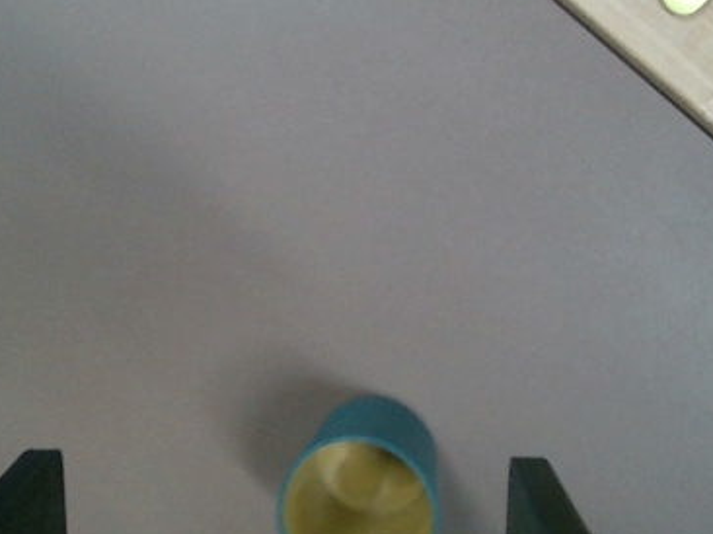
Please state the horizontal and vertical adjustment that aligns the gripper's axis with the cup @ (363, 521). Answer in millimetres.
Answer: Right by 27 millimetres; down by 150 millimetres
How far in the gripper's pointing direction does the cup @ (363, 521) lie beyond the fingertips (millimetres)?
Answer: 277 millimetres
